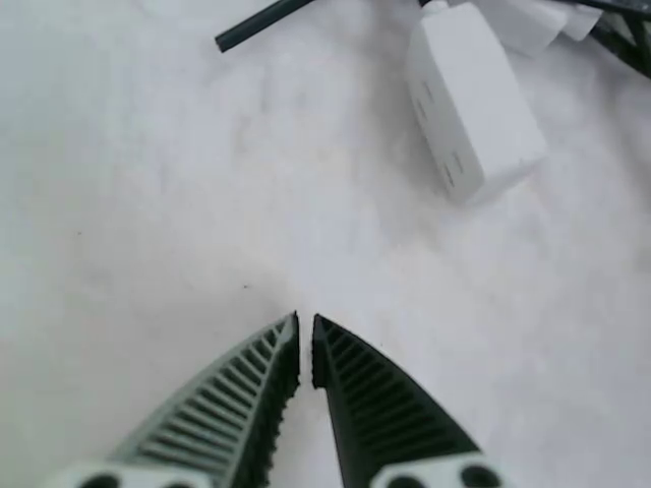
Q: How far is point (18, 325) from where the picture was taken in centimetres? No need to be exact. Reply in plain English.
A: The scene depth at point (18, 325) is 17 cm.
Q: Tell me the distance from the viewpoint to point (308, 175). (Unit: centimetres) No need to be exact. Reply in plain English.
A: In camera coordinates, point (308, 175) has a depth of 17 cm.
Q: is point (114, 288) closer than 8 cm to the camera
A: no
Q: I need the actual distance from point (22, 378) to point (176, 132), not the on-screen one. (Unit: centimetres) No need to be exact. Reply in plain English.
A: The real-world distance between point (22, 378) and point (176, 132) is approximately 10 cm.
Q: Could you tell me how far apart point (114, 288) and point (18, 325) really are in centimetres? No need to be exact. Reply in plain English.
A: A straight line from point (114, 288) to point (18, 325) would be 4 cm long.
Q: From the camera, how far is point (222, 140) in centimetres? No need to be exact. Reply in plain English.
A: In camera coordinates, point (222, 140) has a depth of 18 cm.
